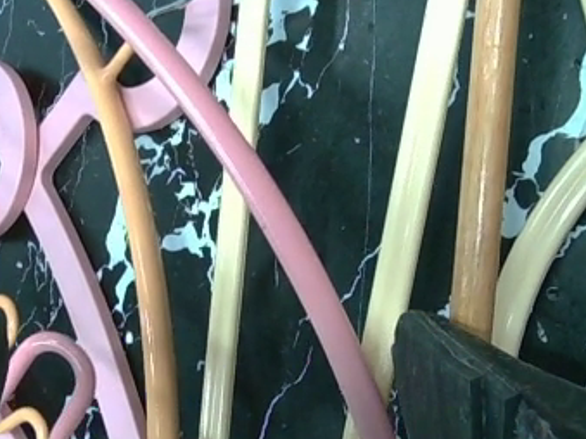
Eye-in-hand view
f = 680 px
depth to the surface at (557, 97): 6.8 in
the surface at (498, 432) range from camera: 3.9 in
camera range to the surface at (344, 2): 8.1 in
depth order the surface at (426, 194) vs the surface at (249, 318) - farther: the surface at (249, 318)
